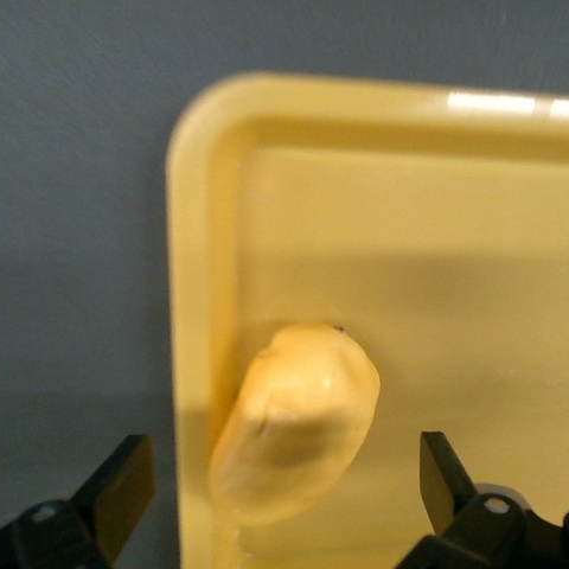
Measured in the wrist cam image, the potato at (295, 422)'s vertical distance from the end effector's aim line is 0.007 m up.
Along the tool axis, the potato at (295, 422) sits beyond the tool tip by 0.021 m.
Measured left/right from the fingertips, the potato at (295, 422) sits 0.002 m to the right.
